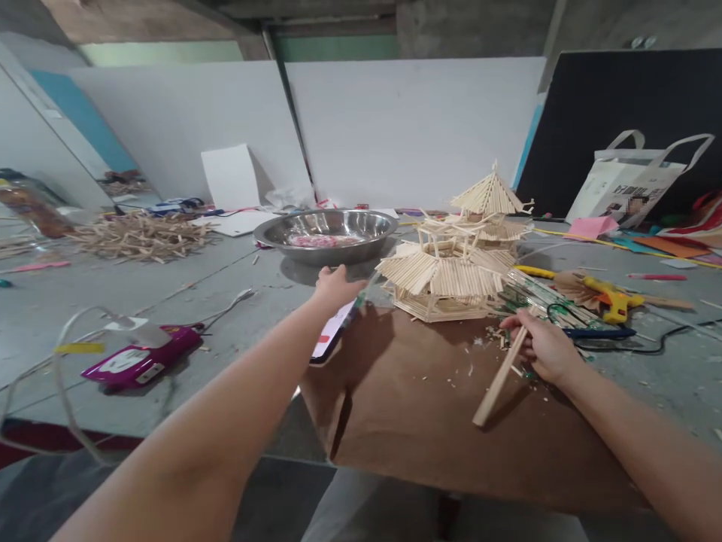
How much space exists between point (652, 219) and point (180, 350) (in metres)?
1.443

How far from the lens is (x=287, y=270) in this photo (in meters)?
0.636

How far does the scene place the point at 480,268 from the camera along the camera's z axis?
1.061 feet

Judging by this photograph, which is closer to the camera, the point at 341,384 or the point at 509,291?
the point at 341,384

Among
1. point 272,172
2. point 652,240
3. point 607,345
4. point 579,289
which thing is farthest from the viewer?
point 272,172

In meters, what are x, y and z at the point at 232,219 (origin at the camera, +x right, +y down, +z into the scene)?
(-0.435, -0.240, 0.973)

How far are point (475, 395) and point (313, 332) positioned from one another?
21.7 centimetres

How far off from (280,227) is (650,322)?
0.783m

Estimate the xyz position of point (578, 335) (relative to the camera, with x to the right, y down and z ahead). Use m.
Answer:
(0.326, 0.132, 0.297)

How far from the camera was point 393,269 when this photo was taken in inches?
15.04

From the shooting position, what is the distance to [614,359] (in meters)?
0.269

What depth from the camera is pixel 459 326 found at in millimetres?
373

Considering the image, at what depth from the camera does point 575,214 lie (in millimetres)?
694

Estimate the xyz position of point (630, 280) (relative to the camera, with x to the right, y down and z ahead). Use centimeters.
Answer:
(60.1, 3.0, 41.4)

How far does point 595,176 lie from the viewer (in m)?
0.613

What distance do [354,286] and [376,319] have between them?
11.0 centimetres

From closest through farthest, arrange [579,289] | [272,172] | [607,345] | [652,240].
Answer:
[607,345] < [579,289] < [652,240] < [272,172]

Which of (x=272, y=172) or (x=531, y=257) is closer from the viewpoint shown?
(x=531, y=257)

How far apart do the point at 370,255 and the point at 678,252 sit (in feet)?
2.814

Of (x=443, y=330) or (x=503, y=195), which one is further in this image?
(x=503, y=195)

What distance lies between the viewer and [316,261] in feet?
1.995

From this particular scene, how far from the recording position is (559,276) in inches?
17.14

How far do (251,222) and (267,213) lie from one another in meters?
0.112
